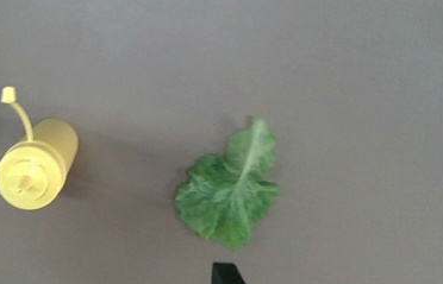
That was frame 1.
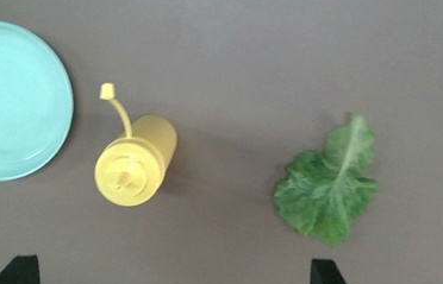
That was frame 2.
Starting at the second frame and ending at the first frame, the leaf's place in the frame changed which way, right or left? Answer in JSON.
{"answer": "left"}
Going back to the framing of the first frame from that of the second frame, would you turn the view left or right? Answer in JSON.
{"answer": "right"}
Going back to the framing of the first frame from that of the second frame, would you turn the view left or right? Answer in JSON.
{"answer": "right"}
